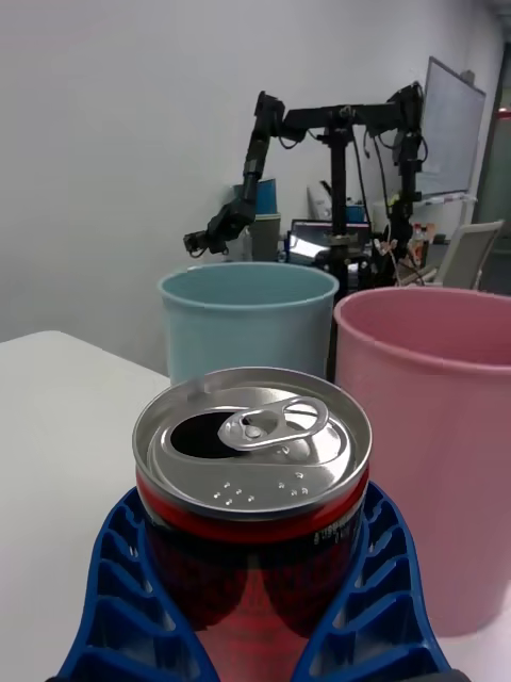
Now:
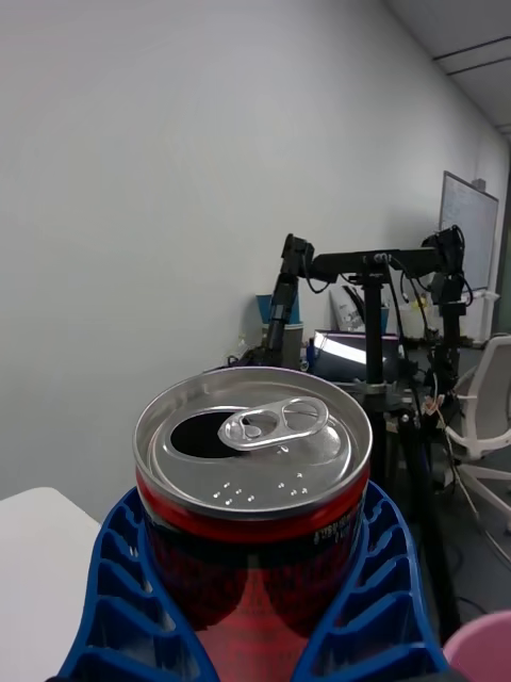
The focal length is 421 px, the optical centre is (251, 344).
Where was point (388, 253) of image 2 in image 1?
[352, 107]
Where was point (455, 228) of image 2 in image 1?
[415, 86]
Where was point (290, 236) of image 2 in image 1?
[262, 93]
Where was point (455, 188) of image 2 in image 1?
[440, 77]
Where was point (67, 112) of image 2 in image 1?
out of view
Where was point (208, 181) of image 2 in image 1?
[182, 59]
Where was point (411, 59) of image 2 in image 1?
out of view
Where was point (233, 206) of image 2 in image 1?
[209, 89]
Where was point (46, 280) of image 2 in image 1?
[25, 159]
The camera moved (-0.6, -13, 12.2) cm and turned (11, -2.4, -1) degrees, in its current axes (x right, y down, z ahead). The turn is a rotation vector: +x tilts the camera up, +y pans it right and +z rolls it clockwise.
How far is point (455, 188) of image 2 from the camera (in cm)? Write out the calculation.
Same point in image 1: (440, 77)
Lens distortion: small
Corrected for the turn = (440, 77) rotated by (-11, 2.4, 1) degrees = (446, 179)
Disparity in x = 446 - 455 = -9 px, too small to triangulate
Depth ≈ 311.4 cm
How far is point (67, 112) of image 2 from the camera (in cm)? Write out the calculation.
Same point in image 1: out of view, so can't triangulate
Depth ≈ 125.6 cm
